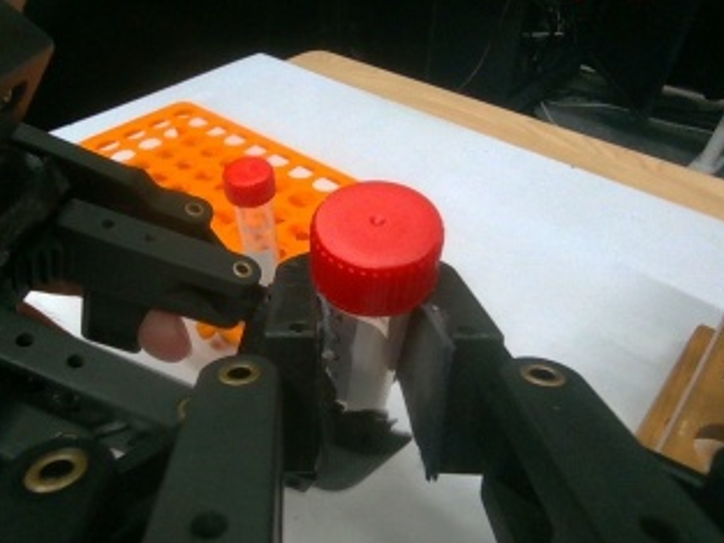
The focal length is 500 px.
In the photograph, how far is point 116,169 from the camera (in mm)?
124

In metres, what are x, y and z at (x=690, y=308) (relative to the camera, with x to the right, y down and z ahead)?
(0.190, 0.022, 0.311)

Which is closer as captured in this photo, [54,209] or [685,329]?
[54,209]

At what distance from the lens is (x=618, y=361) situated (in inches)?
11.08

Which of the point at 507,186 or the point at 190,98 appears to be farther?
the point at 190,98

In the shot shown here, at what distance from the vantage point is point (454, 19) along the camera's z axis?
1456 mm

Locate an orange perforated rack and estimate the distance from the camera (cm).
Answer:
[170, 142], 35.7 cm

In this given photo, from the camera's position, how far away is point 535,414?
0.064 meters

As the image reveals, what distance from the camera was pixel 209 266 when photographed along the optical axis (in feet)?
0.398

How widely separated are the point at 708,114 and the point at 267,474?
87.90 inches

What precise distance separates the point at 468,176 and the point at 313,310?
351 millimetres

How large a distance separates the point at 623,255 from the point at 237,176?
0.268 metres

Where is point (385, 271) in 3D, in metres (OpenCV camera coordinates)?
(0.003, 0.000, 0.075)

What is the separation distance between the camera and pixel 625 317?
0.305m

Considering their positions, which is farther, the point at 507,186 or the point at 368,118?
the point at 368,118

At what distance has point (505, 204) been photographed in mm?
385

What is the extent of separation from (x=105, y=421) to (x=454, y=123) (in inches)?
19.19

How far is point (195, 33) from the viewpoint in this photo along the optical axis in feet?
4.002
